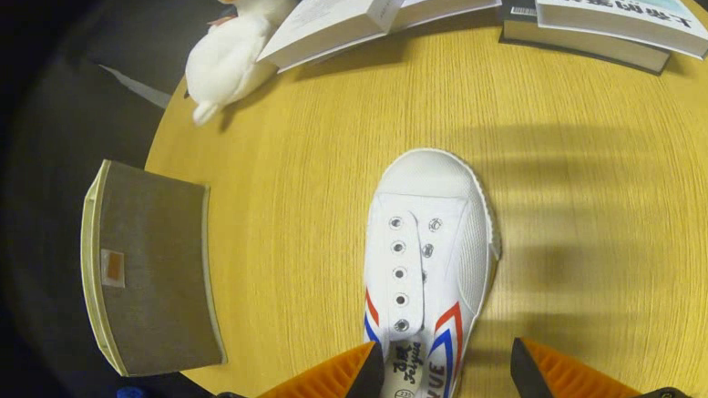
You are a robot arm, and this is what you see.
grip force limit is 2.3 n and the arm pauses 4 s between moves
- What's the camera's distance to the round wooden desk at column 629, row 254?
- 5.5 inches.
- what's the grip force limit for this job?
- 2.3 n
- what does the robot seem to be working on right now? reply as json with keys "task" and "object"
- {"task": "handling or lacing a shoe", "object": "white canvas sneaker"}
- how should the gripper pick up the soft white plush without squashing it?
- close slowly with light force
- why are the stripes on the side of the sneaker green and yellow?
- they aren't, the stripes are red and blue.
